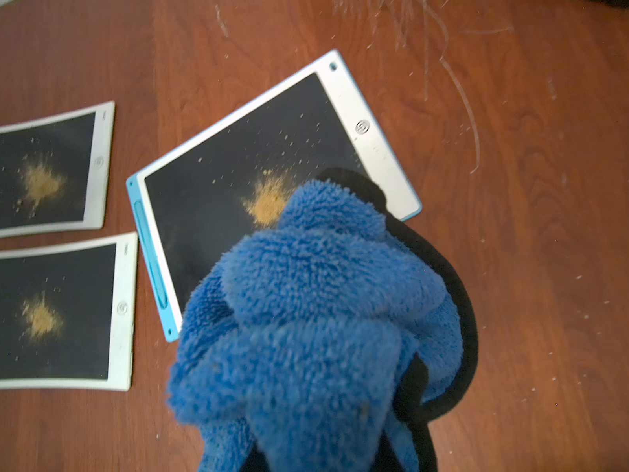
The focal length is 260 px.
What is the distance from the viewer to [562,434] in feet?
0.63

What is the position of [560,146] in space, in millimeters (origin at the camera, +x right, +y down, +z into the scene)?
(218, -74, 222)

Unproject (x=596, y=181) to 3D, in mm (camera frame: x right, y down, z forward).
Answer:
(240, -43, 211)

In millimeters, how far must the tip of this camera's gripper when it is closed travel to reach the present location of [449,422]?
179

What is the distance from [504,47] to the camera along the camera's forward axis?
0.807 feet

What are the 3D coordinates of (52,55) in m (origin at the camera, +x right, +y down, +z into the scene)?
(-0.373, -0.240, 0.397)

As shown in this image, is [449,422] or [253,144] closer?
[449,422]

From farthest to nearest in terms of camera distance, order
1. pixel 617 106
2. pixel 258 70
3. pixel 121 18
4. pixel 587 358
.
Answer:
1. pixel 121 18
2. pixel 258 70
3. pixel 617 106
4. pixel 587 358

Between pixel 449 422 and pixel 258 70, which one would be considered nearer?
pixel 449 422

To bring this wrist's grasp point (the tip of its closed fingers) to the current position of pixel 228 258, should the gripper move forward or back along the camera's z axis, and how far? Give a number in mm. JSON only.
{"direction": "back", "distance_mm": 29}

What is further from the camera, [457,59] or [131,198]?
[131,198]

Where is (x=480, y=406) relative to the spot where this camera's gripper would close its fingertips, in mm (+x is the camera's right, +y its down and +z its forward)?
(128, 78, 111)

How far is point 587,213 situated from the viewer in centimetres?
20.9

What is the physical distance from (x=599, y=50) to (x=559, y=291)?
0.21 m

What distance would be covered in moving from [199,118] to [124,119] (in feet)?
0.35

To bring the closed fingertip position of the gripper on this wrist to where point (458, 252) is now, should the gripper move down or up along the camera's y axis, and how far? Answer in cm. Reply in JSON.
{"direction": "up", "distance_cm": 3.7}

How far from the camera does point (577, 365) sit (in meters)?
0.20

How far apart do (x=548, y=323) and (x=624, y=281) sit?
6.5 cm

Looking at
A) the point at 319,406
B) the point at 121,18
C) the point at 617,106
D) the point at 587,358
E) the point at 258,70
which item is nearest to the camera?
the point at 319,406

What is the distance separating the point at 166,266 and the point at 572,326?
377 mm

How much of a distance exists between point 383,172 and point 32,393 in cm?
43.4

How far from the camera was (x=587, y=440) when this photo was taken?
0.612 feet

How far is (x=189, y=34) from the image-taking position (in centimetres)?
34.4

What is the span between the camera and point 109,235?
0.32 m

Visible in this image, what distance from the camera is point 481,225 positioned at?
227 mm

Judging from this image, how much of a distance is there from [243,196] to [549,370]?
306 millimetres

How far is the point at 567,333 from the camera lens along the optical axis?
7.86 inches
